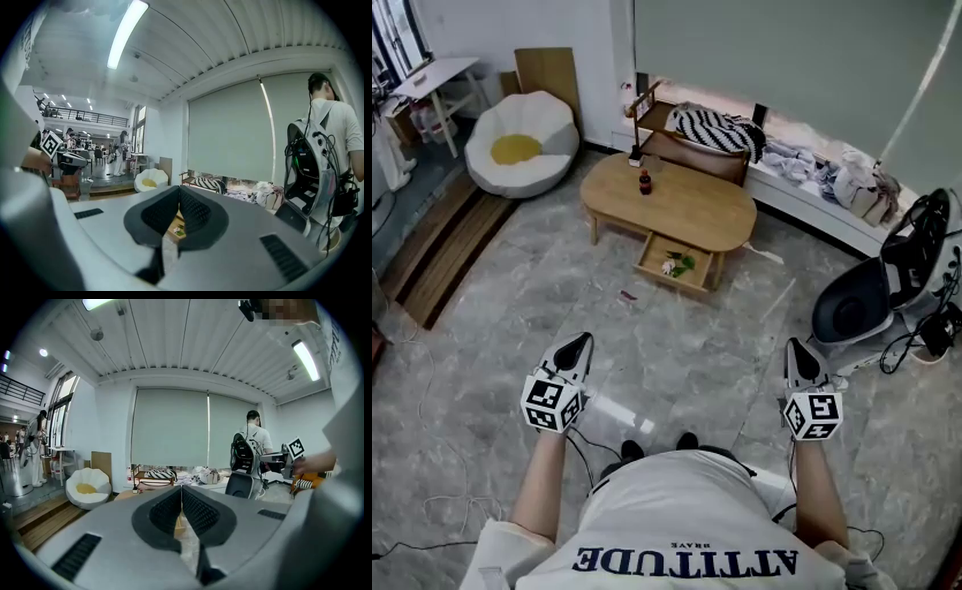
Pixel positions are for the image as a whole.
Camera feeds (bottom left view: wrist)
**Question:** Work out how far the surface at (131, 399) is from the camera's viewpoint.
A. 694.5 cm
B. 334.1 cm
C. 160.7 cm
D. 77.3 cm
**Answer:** C.

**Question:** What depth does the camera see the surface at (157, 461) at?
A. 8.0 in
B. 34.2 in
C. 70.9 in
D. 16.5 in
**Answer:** C.

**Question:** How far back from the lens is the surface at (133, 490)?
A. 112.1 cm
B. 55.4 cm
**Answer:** A.

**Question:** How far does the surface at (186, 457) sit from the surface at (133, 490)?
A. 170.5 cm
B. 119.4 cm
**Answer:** B.

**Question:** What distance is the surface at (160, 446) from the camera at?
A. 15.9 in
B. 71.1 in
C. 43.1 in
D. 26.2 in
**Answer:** B.

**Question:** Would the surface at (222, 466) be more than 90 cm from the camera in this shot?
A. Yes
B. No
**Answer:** A.

